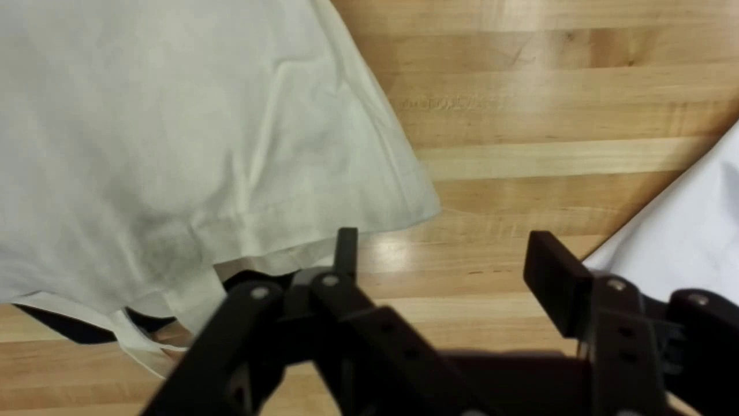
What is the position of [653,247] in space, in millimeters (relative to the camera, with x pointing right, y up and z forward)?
(221, -31, 331)

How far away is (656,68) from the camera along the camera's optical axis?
29.7 centimetres

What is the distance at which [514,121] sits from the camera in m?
0.307

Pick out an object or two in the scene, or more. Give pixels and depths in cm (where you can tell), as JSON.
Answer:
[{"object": "cloth bag", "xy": [219, 145]}, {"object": "white cloth", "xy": [687, 225], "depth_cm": 32.1}]

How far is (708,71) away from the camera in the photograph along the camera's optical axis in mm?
299

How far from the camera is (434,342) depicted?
1.248 feet

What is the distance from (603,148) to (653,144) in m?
0.038

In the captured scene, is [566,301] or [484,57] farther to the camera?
[484,57]

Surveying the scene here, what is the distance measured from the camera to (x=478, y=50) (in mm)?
288

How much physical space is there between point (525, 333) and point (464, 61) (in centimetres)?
24.3

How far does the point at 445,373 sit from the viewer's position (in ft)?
0.262

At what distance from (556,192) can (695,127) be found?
10.8cm

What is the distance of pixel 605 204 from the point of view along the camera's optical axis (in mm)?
335

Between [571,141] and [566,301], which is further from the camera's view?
[571,141]

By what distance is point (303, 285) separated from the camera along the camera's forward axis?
0.128 m

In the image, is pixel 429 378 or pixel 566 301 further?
pixel 566 301

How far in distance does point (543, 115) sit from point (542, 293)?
0.625ft

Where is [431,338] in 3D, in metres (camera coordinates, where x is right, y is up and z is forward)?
(0.055, -0.117, 0.378)
